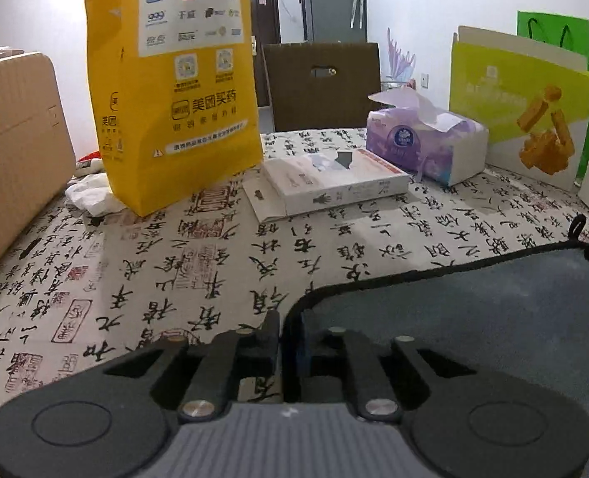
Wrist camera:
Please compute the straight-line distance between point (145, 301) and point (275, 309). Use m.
It comes to 0.092 m.
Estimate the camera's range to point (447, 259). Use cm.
Maybe 21.4 cm.
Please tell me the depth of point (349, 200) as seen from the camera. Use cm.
I'd estimate 28.2 cm.
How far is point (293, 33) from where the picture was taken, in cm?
Point (293, 33) sits about 364.5 cm away.
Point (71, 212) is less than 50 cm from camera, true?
yes
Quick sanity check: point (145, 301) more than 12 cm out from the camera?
yes
